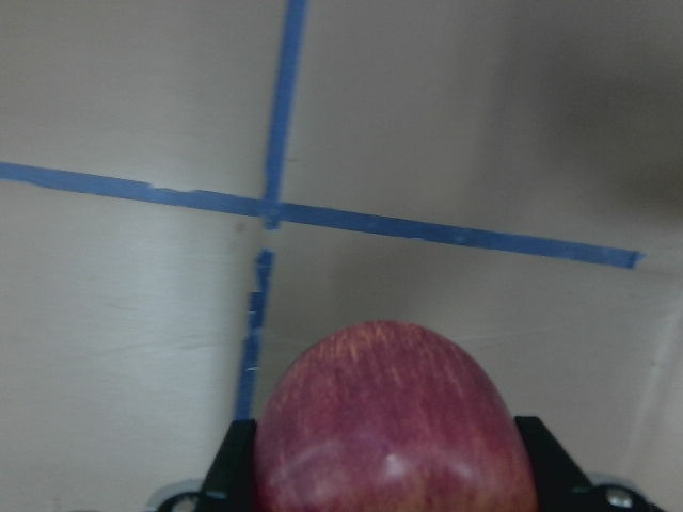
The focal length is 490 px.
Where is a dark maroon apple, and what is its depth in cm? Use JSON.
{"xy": [385, 418], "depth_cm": 12.1}
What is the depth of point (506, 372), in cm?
28.9
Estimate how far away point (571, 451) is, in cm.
30.2
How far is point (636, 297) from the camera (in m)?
0.281
